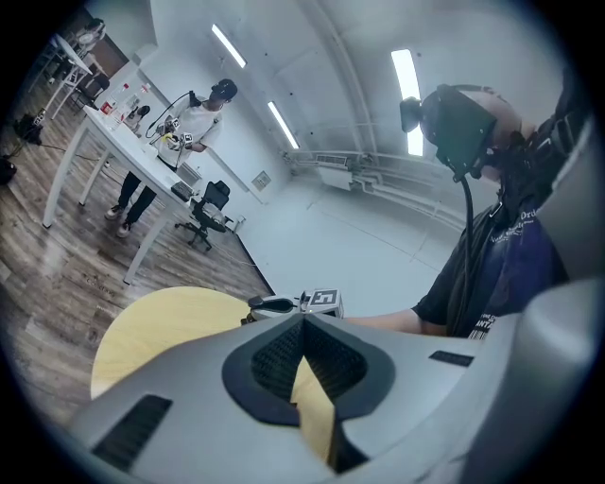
As seen in the photo, which lies farther from the camera: point [298, 249] or point [416, 204]? -> Point [298, 249]
closer one? point [351, 294] / point [248, 193] -> Point [351, 294]
does the camera sit more than 0.13 m from point [194, 304] -> Yes
Say the depth of point [258, 234]. -> Roughly 4.36 m
Tell me how far into the scene point [244, 258] sits, measured from the camera. -> Roughly 3.65 m
Estimate, in the real 3D scene, the distance from point [248, 193] to point [416, 204]. -> Roughly 4.78 m
